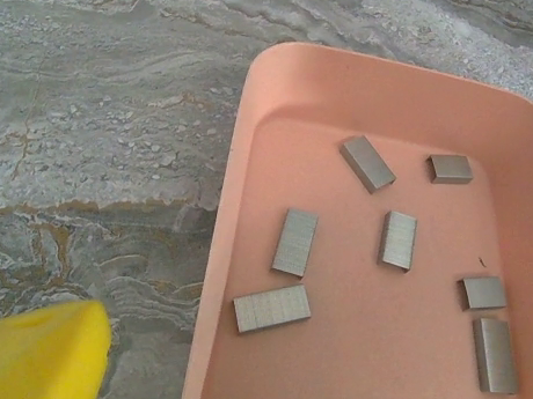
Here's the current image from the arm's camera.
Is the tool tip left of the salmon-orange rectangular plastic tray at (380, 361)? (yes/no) yes
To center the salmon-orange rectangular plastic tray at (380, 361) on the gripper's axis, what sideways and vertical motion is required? 2.0 cm right, then 6.9 cm down
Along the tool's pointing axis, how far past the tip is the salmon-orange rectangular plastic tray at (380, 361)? 5.0 cm
